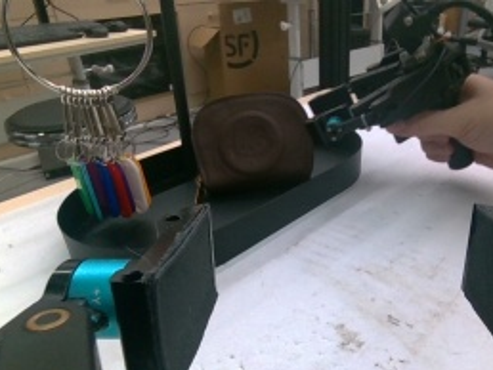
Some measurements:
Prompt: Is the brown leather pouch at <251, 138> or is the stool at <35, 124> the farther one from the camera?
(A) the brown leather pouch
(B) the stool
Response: B

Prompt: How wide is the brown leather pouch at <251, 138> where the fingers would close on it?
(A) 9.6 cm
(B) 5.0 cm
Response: A

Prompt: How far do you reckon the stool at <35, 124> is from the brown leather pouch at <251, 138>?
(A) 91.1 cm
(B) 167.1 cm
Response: A

